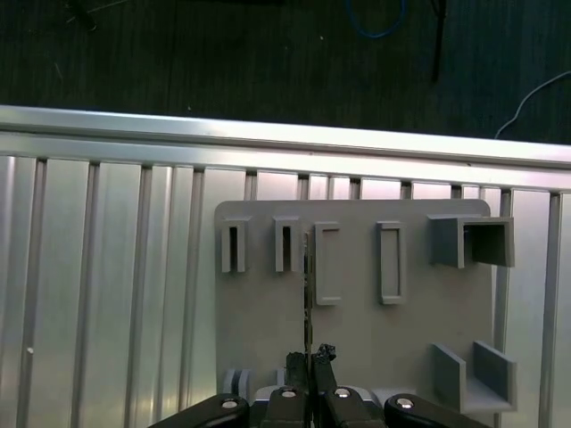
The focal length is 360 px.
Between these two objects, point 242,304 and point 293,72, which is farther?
point 293,72

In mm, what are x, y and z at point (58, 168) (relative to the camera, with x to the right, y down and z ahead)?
(-169, -37, 262)

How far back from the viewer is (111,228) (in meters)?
0.263

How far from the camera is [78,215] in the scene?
262 mm

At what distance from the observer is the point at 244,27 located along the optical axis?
1113 millimetres

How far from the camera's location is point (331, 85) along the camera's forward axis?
1.117 m

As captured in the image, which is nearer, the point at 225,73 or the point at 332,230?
the point at 332,230

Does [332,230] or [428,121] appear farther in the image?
[428,121]

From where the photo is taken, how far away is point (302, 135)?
26.7 cm

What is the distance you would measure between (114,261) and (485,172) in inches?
11.49

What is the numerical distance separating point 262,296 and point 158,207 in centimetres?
10.3

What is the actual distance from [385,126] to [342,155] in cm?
92.5

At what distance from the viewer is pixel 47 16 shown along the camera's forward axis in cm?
110.6

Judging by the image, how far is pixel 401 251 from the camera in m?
0.251

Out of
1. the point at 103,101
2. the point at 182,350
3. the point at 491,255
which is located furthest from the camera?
the point at 103,101

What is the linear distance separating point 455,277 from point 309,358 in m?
0.163

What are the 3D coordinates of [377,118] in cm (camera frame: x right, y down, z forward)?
(29.7, -32.0, 111.8)

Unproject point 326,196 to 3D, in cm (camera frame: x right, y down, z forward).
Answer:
(3.2, -1.7, 26.9)

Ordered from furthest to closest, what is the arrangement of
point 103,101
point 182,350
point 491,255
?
point 103,101
point 182,350
point 491,255

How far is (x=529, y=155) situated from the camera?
0.895ft

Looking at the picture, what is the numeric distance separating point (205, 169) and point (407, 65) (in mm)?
1079

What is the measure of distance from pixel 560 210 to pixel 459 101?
100.0 cm

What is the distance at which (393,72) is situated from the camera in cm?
112.7
